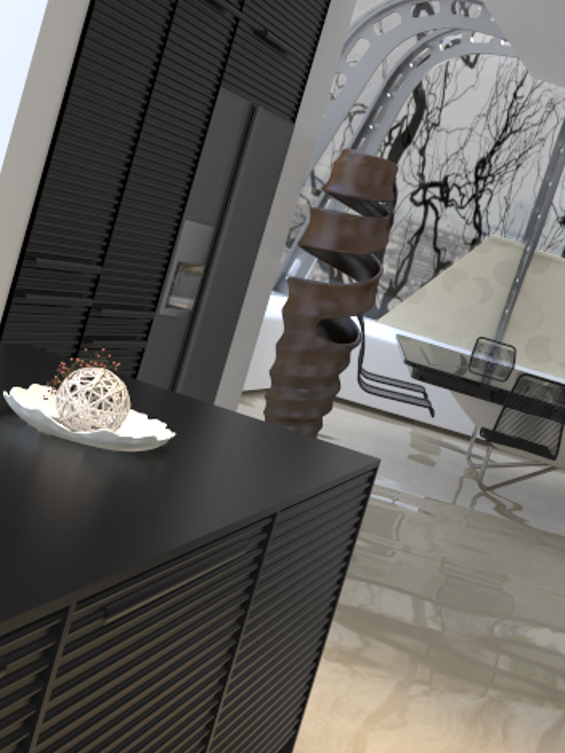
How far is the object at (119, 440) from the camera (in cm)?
283.2
